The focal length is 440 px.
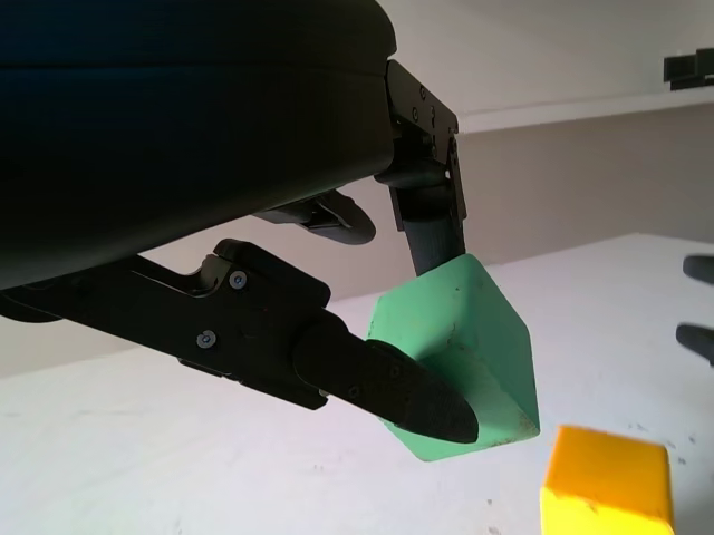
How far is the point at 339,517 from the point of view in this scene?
0.868ft

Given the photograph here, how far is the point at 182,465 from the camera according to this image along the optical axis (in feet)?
1.072

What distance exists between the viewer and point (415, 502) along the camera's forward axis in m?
0.266

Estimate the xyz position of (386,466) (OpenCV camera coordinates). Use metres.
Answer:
(0.021, 0.139, 0.297)

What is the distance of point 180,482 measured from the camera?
311mm

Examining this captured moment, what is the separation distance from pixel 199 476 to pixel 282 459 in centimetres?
6.1

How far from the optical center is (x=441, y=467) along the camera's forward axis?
0.288m

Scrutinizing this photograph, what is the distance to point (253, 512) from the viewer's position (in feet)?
0.910

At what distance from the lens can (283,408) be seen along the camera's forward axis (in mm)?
376

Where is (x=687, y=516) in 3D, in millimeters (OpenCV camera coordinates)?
(181, 138, 237)

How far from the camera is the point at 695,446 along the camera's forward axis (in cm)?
27.4

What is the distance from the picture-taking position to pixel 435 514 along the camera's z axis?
0.843ft

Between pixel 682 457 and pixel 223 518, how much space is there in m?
0.290

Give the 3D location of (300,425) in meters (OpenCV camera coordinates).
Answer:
(-0.045, 0.131, 0.351)
